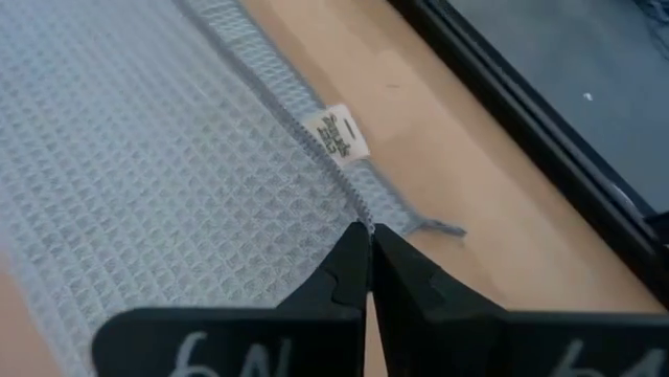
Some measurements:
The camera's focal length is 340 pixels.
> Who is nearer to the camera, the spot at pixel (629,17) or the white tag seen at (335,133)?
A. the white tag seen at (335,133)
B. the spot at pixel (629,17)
A
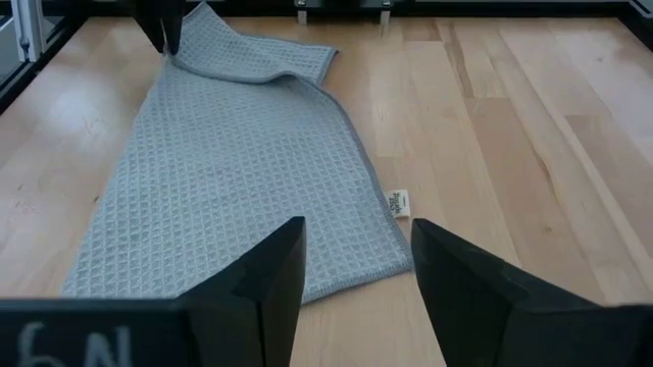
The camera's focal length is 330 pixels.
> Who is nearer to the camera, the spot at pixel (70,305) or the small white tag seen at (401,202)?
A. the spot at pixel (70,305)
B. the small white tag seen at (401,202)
A
